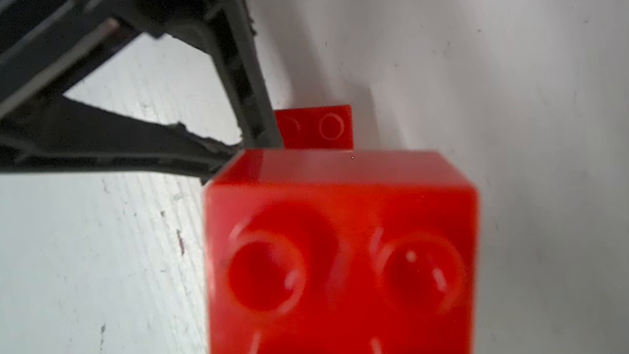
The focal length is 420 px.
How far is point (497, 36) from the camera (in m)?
0.171
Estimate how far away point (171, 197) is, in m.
0.176
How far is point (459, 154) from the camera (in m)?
0.168
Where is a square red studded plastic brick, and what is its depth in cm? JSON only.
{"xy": [343, 234], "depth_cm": 5.8}
